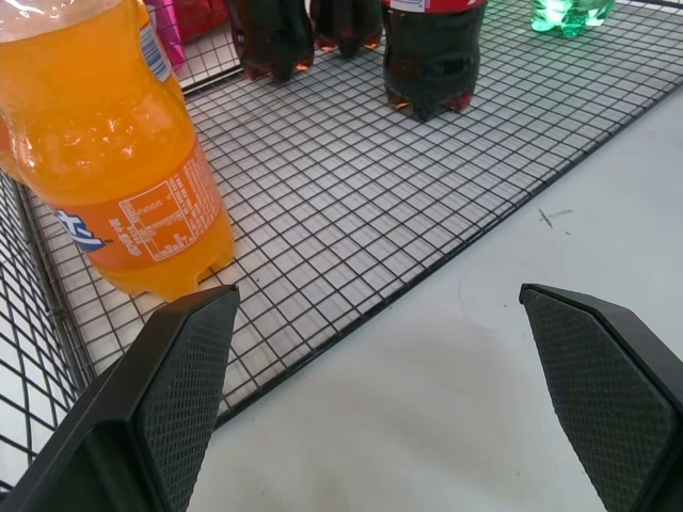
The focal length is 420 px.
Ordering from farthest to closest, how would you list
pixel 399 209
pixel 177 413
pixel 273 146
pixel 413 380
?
pixel 273 146 → pixel 399 209 → pixel 413 380 → pixel 177 413

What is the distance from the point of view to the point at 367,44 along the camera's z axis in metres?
0.346

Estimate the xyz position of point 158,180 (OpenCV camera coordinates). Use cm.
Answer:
(-6.8, -2.9, 15.8)

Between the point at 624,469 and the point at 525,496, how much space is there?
7.1cm

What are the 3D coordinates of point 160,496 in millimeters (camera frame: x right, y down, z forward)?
(-28, 37, 65)

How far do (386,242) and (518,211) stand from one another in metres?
0.069

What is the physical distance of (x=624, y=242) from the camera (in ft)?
0.625

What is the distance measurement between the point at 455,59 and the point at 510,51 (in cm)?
11.8

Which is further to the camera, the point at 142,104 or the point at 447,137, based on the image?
the point at 447,137

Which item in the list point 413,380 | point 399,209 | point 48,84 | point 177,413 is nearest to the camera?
point 177,413

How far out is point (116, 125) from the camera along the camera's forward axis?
0.466 ft

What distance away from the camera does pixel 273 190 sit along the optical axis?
24.8 cm

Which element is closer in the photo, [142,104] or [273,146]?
[142,104]

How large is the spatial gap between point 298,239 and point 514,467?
0.456 feet

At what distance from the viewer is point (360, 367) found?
0.544ft

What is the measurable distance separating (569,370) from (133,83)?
152 millimetres

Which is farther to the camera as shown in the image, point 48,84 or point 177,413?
point 48,84

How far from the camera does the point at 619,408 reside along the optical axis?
0.069m

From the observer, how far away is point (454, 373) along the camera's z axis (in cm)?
15.9

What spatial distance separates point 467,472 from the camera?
135mm

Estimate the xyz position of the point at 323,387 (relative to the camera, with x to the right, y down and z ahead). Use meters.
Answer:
(-0.006, 0.050, 0.162)

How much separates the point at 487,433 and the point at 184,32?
1.299 feet

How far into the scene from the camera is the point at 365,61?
0.346m
